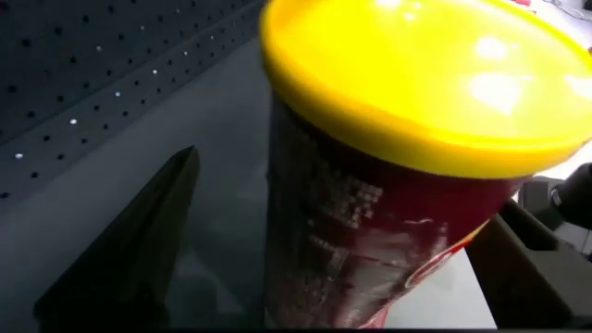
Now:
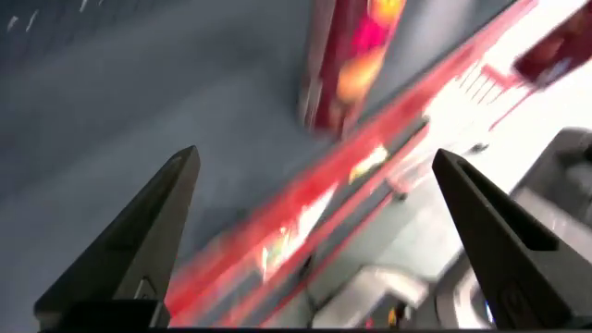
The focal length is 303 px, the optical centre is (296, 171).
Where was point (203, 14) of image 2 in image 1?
[88, 184]
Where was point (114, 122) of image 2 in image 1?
out of view
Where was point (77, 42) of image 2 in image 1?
out of view
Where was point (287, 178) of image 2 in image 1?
out of view
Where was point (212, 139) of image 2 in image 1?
out of view
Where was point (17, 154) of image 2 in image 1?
out of view
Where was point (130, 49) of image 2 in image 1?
out of view
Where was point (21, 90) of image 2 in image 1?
out of view
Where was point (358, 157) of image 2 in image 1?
out of view
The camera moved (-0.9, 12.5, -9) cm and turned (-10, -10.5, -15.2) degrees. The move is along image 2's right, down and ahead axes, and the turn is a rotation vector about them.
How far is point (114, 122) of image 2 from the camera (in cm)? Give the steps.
Match in image 1: out of view, so can't triangulate
Depth by eye ≈ 30.4 cm
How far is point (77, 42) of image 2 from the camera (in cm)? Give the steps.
Match in image 1: out of view, so can't triangulate
Depth by eye ≈ 35.0 cm
